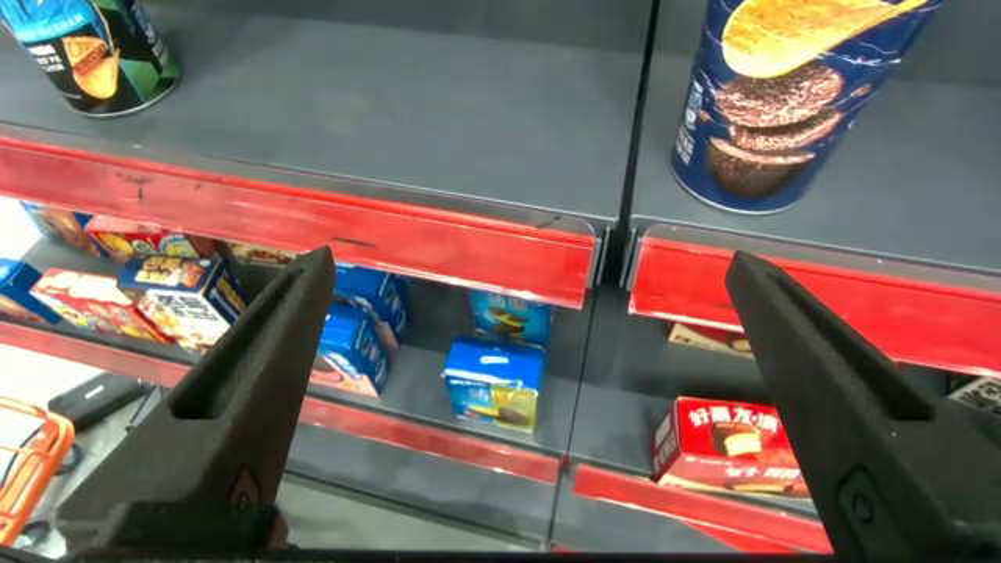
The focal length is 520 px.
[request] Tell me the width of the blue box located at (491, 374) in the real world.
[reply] 97 millimetres
